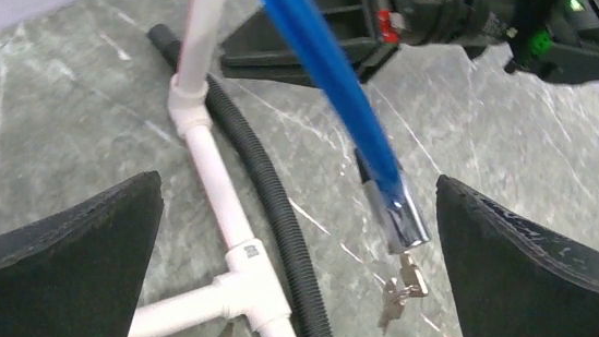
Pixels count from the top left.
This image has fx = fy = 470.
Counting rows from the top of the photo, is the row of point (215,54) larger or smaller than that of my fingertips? Smaller
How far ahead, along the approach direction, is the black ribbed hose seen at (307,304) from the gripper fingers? Approximately 0.050 meters
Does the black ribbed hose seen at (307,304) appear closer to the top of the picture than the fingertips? No
